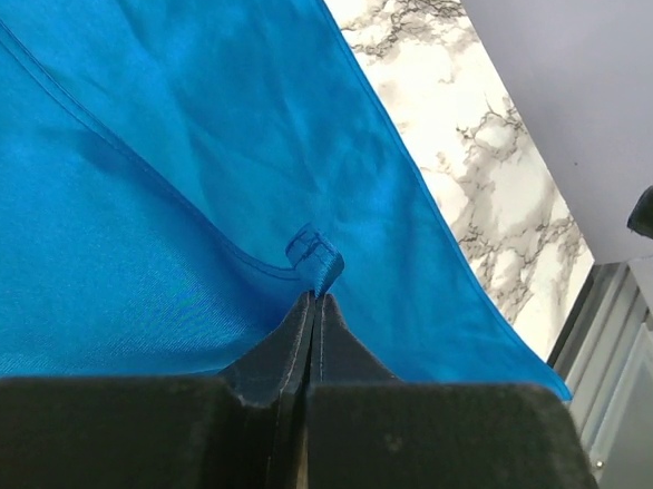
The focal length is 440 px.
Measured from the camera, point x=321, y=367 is 3.3in away.
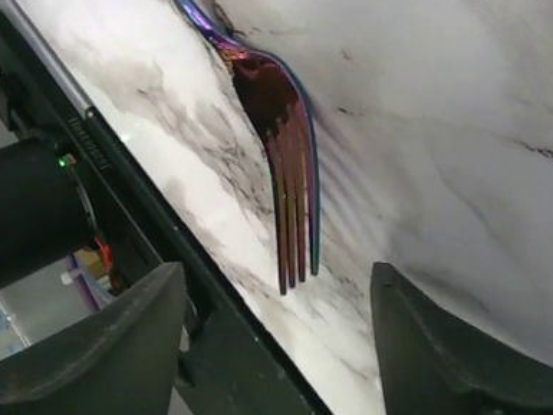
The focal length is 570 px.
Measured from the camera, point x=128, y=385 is 4.0in away.
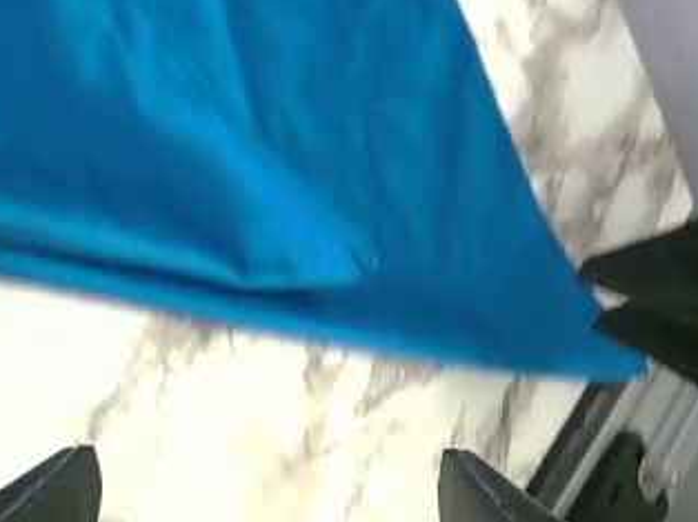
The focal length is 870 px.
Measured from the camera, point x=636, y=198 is 22.0in away.
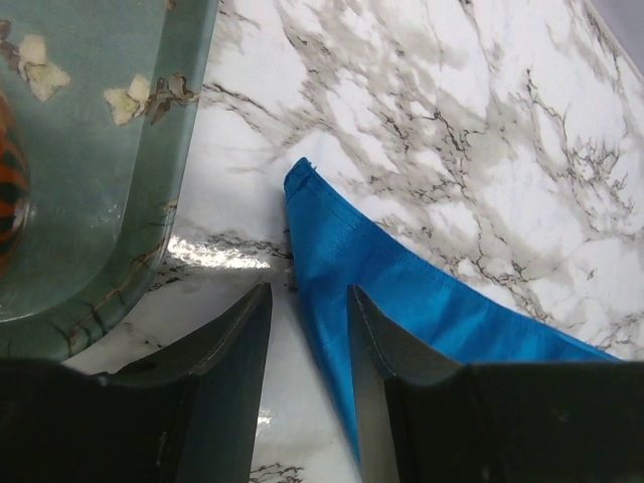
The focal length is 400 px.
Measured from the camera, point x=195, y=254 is 5.5in away.
